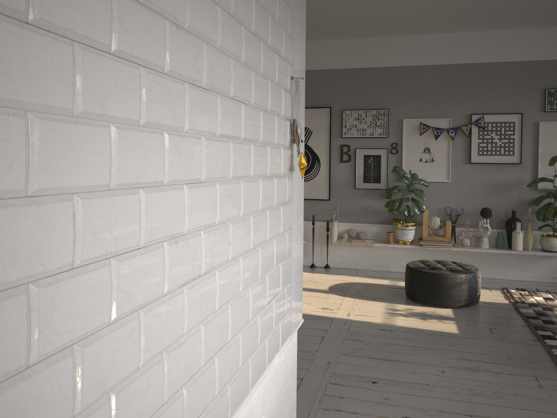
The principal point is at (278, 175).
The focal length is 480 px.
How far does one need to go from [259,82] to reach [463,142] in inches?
193

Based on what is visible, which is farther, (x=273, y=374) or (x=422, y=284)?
(x=422, y=284)

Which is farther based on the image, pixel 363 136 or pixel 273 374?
pixel 363 136

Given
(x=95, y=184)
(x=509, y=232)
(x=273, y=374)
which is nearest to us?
(x=95, y=184)

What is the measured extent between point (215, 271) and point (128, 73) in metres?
0.63

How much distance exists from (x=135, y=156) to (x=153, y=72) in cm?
19

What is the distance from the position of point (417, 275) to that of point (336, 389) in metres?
2.10

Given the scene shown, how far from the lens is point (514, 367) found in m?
3.27

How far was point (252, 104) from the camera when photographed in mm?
1595

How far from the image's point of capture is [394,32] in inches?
235

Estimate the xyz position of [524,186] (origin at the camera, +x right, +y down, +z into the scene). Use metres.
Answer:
(2.95, 0.13, 5.77)

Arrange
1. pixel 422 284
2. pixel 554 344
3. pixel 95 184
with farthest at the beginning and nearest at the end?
pixel 422 284
pixel 554 344
pixel 95 184

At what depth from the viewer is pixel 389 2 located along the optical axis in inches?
191

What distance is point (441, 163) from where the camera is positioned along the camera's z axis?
600 cm

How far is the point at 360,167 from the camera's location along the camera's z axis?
6263 millimetres

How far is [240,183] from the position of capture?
1501 mm

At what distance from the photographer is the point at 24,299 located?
659 mm

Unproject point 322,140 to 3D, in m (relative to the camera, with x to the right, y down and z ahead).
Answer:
(0.58, -0.48, 6.39)

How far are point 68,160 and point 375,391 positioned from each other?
2.70 m

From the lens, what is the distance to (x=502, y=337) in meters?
3.84

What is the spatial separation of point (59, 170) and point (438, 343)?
3.59 metres

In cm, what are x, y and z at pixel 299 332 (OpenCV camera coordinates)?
(17, 127, 390)

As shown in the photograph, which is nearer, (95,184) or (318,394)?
(95,184)
